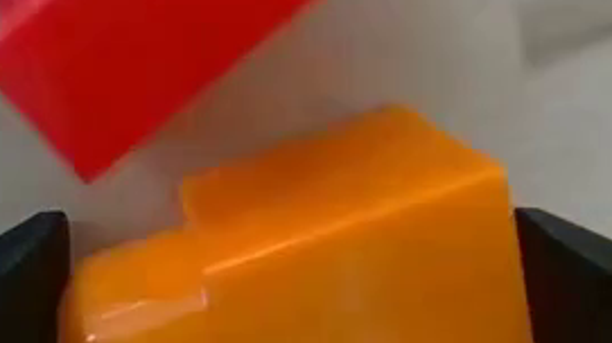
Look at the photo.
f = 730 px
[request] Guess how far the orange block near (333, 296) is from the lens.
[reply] Approximately 89 mm.
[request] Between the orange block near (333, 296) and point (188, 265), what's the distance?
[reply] Approximately 18 mm.
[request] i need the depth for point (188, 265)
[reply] Approximately 92 mm.
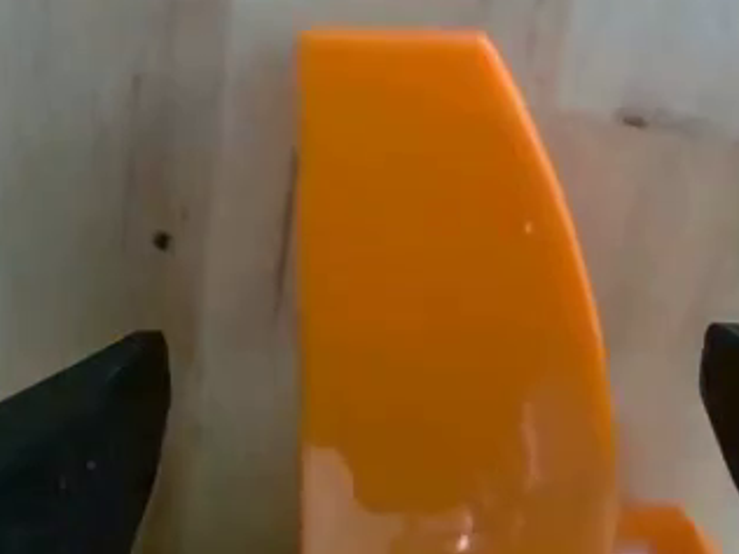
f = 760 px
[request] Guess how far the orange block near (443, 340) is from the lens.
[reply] Approximately 83 mm.
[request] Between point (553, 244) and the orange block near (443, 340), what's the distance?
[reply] Approximately 16 mm.
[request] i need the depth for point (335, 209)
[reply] Approximately 80 mm.
